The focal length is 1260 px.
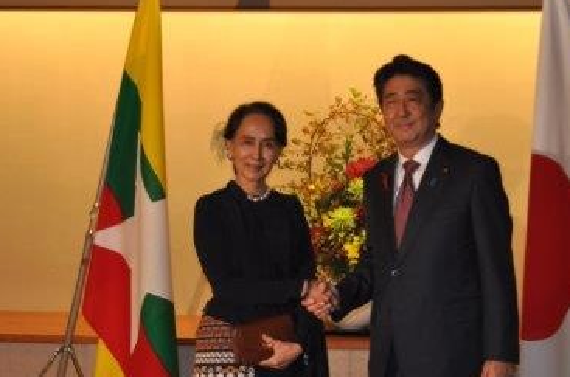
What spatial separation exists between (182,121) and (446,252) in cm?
265

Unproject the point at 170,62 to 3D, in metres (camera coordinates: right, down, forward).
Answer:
(-0.52, -0.57, 5.77)

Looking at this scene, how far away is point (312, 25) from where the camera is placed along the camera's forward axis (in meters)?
5.66

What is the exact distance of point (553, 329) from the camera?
375 centimetres

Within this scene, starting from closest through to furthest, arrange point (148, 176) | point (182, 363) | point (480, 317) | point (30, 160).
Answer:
1. point (480, 317)
2. point (148, 176)
3. point (182, 363)
4. point (30, 160)

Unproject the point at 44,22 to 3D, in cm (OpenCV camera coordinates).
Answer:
(-111, -77, 586)

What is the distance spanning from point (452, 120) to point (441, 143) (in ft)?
7.19

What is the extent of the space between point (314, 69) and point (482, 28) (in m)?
0.77

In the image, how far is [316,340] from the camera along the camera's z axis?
368 cm

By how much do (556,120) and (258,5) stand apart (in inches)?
64.1

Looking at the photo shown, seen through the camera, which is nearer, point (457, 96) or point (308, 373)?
point (308, 373)

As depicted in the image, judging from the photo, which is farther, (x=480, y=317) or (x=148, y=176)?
(x=148, y=176)

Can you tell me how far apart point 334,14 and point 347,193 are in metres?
0.99

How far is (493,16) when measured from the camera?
18.3 ft

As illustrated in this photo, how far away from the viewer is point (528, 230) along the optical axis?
3770 mm

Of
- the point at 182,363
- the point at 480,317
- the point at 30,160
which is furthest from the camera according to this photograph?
the point at 30,160

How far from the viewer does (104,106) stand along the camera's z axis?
19.1 ft

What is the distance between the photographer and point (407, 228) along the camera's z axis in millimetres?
3394

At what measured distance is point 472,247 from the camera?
3.37 meters

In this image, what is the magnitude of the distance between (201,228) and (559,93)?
1177 mm

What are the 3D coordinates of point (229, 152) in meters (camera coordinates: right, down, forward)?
(-0.17, -0.11, 3.78)

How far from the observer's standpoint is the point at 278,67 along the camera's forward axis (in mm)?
5676
